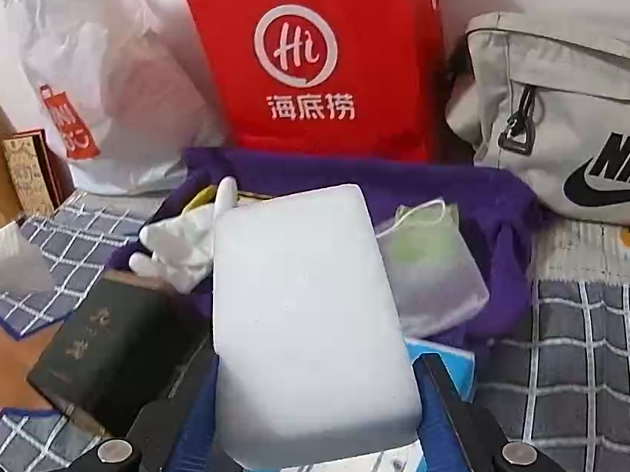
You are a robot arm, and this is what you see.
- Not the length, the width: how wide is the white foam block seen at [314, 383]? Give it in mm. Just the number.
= 46
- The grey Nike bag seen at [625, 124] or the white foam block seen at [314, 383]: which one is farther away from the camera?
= grey Nike bag
